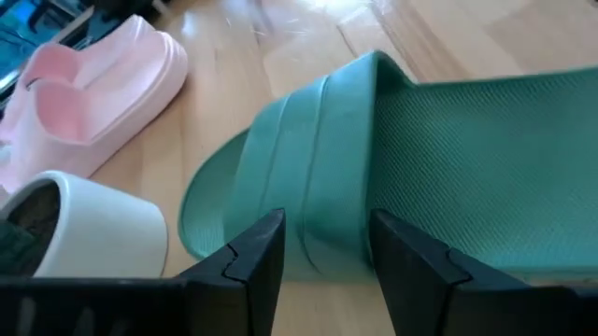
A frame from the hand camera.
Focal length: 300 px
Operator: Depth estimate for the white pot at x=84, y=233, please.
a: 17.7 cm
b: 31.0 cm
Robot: a
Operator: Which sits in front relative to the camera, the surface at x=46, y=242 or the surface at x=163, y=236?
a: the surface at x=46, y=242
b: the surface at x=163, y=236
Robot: a
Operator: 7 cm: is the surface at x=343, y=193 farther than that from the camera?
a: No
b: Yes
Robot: b
